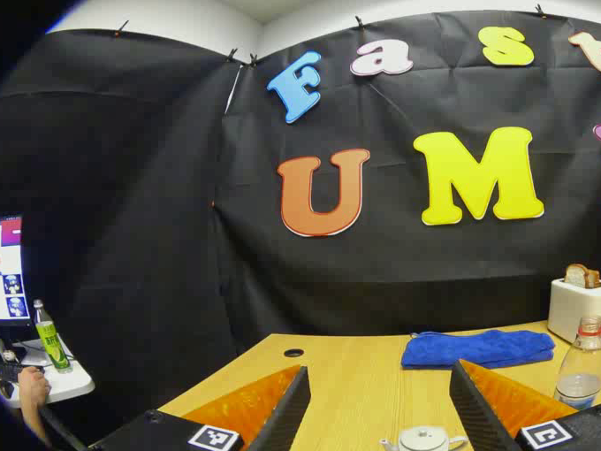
Point <210, 107> vs point <592, 251>: is the first one farther from the camera?
Answer: yes
Which is the closer of the two, point <458, 141> or point <352, 368>?
Answer: point <352, 368>
Quick check: how far is point <441, 355> from point <498, 237>? A rough figure will do. Spell it out.
Answer: thirty-seven centimetres
Is the gap between the camera and point <441, 355> smaller than 100 centimetres?
Answer: yes
Tell me how far it is between point <278, 343> and point <458, 141>. A rough figure will do. Spell it out.
Answer: eighty centimetres
In this picture, how far from the camera is point <498, 237>? A rough figure will do. Spell it out.
Answer: fifty-eight centimetres
Point <278, 343> — depth? A rough figure will do. Spell it out.
Answer: seventy-three centimetres
Distance of point <352, 368> relative to point <210, 107>? A rough figure will do. Spell it out.
Answer: one hundred eleven centimetres
